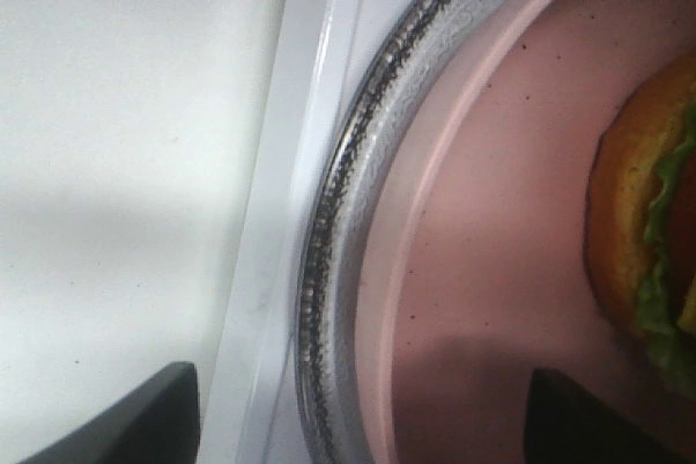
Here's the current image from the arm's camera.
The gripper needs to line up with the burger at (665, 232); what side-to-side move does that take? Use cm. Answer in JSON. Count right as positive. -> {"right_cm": 8.3}
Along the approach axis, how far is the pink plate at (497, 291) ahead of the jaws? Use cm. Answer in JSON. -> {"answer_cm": 5.3}
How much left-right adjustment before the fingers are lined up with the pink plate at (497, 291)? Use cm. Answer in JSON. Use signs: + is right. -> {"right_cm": 3.8}
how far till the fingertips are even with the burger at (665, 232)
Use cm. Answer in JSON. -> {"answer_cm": 5.2}
